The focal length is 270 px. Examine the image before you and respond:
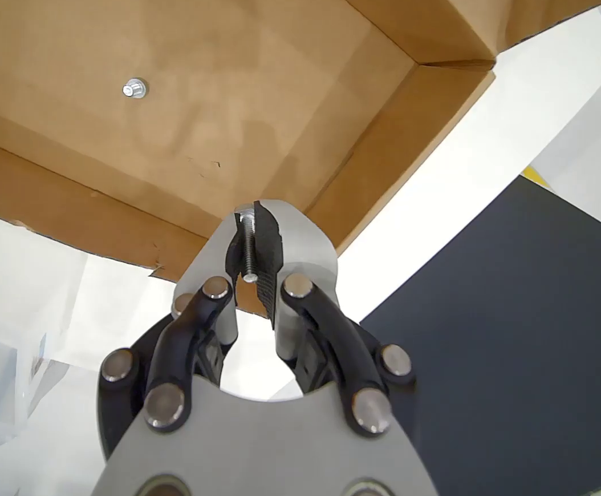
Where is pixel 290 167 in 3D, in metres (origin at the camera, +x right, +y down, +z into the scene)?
(-0.010, -0.062, 0.210)

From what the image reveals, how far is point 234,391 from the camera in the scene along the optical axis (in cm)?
41.7

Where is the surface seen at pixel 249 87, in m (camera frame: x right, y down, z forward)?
(-0.035, -0.107, 0.171)

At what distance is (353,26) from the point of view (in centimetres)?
15.9

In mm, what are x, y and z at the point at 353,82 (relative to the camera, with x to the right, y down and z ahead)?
(36, -112, 179)

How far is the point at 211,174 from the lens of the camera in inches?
8.04

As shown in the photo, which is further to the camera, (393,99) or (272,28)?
(393,99)

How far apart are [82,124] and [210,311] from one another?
18.6 centimetres

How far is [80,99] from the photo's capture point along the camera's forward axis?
157 millimetres

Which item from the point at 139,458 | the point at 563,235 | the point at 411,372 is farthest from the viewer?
the point at 563,235

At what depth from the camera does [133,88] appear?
0.149 meters

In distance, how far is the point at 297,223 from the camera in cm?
11.0

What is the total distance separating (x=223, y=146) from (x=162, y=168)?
51 millimetres

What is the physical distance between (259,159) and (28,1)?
0.552 feet

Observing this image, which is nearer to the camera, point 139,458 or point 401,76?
point 139,458

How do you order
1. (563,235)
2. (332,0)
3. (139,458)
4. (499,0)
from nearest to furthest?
(139,458), (499,0), (332,0), (563,235)

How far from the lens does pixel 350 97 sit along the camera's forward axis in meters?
0.185

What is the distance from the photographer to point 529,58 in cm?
18.7

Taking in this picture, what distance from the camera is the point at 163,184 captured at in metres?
0.203

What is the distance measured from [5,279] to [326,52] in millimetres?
357

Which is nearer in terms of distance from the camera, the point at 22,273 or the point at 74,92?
the point at 74,92

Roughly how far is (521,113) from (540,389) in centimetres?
69.2

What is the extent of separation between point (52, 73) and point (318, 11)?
0.174 meters
